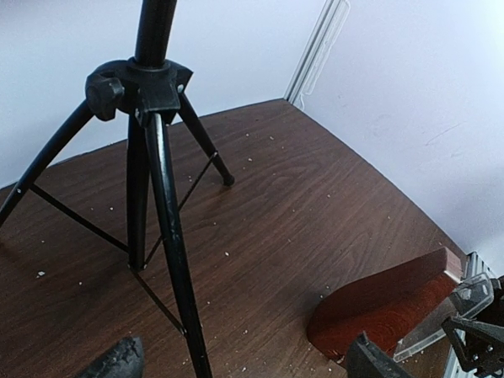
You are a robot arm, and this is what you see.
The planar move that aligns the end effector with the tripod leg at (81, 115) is 11.2 centimeters left and 7.6 centimeters up.
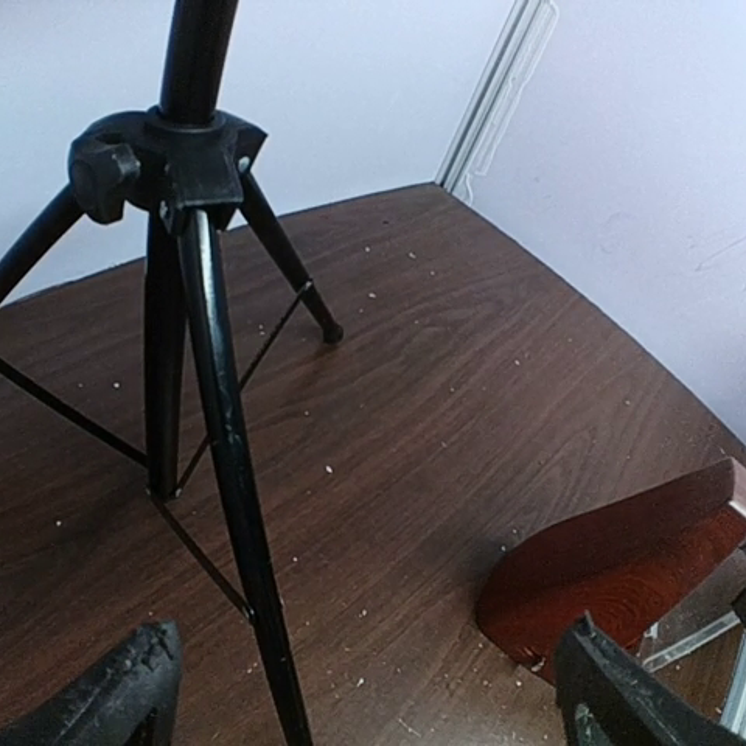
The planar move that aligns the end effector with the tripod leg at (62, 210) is 11.3 centimeters left and 7.7 centimeters up.
